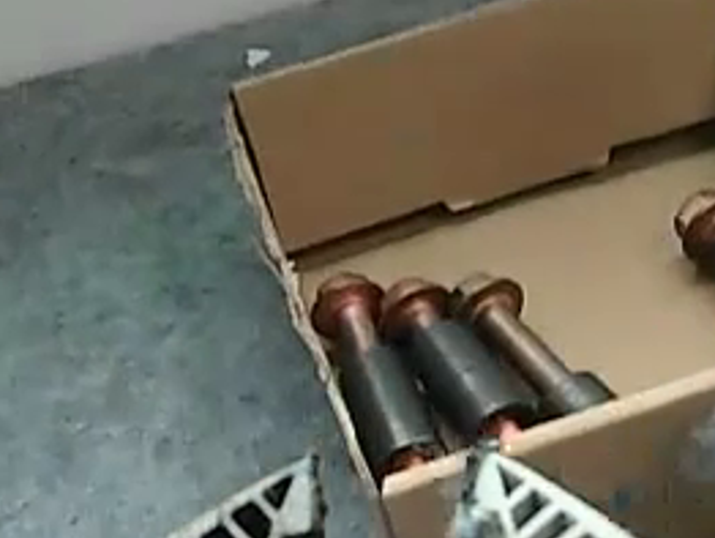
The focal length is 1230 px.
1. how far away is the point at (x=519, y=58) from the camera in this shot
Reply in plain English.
Maybe 13.5 inches.
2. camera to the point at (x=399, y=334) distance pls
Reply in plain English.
Maybe 12.1 inches.
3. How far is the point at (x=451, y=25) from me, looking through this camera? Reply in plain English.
13.3 inches from the camera.
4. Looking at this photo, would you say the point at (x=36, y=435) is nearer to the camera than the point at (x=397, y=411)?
no
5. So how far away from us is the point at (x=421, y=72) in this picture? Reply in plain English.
That's 13.4 inches.
